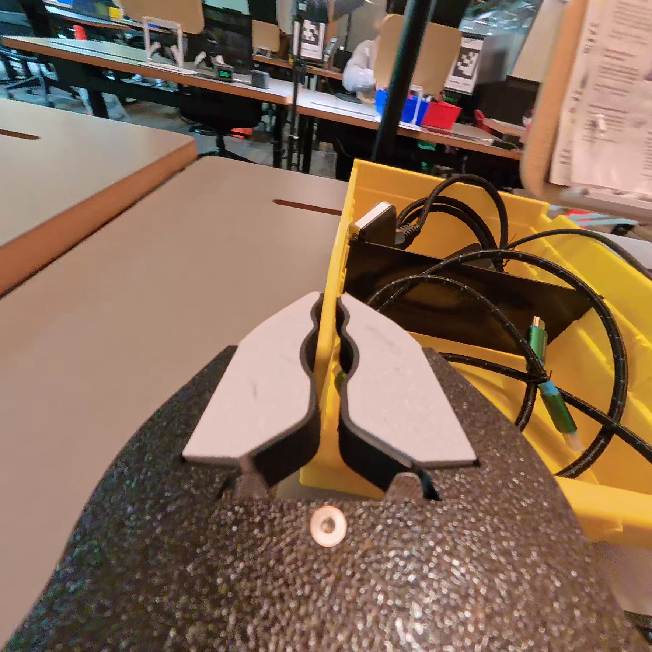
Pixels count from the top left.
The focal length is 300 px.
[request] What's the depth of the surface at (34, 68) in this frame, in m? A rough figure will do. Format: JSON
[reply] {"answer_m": 3.62}
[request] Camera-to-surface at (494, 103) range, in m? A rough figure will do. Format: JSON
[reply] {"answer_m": 2.19}
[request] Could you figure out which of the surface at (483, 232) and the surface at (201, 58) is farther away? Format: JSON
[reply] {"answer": "surface at (201, 58)"}
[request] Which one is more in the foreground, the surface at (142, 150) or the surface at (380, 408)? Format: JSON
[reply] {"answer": "surface at (380, 408)"}
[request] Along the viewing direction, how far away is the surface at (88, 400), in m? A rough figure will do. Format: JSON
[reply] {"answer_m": 0.18}
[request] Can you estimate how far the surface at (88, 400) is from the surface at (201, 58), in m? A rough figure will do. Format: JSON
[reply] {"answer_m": 2.03}
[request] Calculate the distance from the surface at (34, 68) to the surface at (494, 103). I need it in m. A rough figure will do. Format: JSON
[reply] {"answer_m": 5.18}
